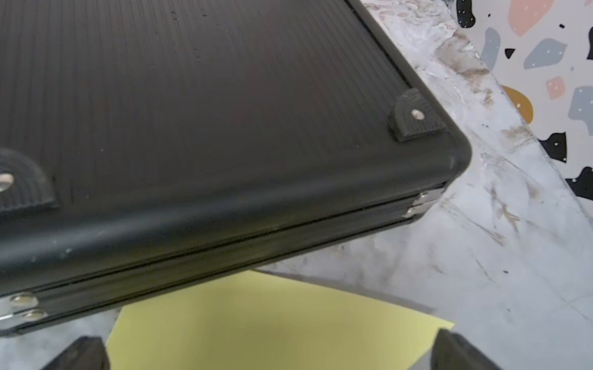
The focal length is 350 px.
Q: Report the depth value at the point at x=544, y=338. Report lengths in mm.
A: 190mm.
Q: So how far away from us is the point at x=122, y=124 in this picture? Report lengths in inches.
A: 4.7in.
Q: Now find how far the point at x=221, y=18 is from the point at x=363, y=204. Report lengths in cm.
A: 11.0cm.
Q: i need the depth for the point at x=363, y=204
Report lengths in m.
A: 0.148m.
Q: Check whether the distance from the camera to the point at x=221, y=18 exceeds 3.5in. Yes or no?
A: Yes.
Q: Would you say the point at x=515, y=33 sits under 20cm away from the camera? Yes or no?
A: No.
